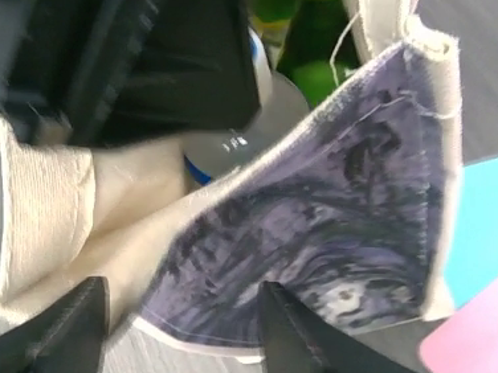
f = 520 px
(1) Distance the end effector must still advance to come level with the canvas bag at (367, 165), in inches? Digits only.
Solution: 2.1
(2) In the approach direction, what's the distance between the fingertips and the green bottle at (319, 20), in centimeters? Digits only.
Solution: 19.7
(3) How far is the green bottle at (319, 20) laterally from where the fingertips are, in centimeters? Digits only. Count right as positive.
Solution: 7.5
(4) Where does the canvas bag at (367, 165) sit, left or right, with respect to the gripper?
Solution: right
